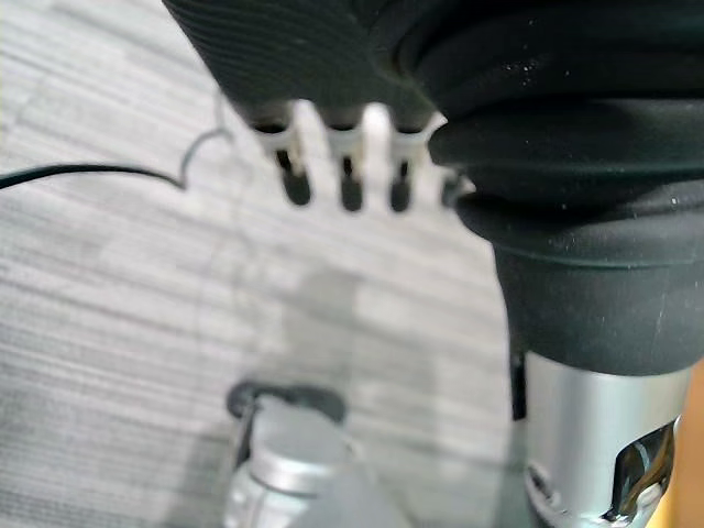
[request] Tell me the distance from the viewpoint to the spot at pixel column 240, row 394. No need to be exact. Don't use digits.
[reply] fifty-two centimetres
[request] Tell me the distance from the viewpoint to the spot at pixel column 161, row 332. No need to be exact. Don't use digits.
[reply] fifty centimetres
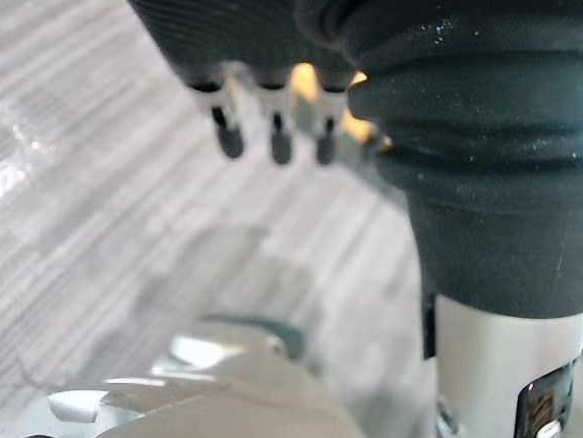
[request] Tell me the distance from the viewpoint to the spot at pixel column 407, row 194. No need to be exact. Don't use digits.
[reply] eight centimetres
[request] Tell me the distance from the viewpoint to the spot at pixel column 385, row 158. No need to be exact. Don't use digits.
[reply] eight centimetres
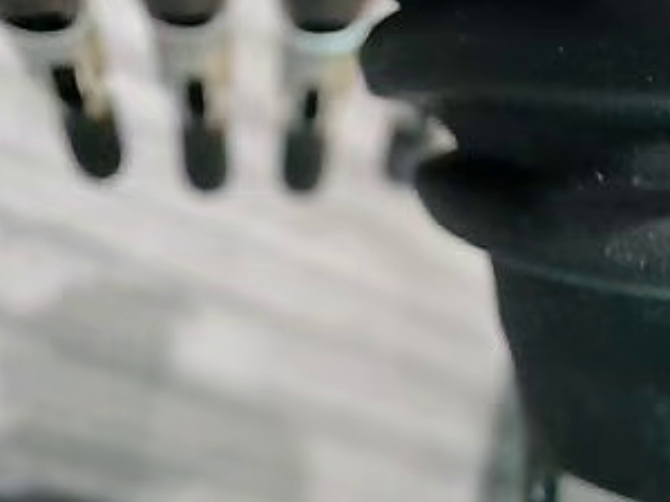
[request] Tell me the distance from the viewpoint to the spot at pixel column 286, row 206. No need to be exact. Don't use digits.
[reply] sixty-seven centimetres
[request] Tell me the distance from the viewpoint to the spot at pixel column 90, row 458. No need to be exact. Don't use digits.
[reply] fifty-three centimetres
